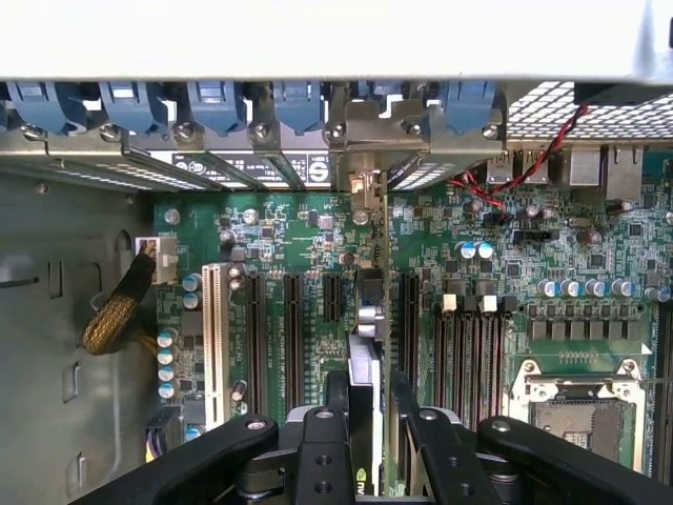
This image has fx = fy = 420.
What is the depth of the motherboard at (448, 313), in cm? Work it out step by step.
Actual size ≈ 27.5 cm
Edges: (158, 313), (660, 313)
Apparent size = 660 - 158 = 502 px
Depth = focal length · actual size / apparent size = 420 · 27.5 / 502 = 23.0 cm
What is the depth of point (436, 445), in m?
0.090
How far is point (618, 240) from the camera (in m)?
0.222
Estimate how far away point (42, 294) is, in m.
0.148
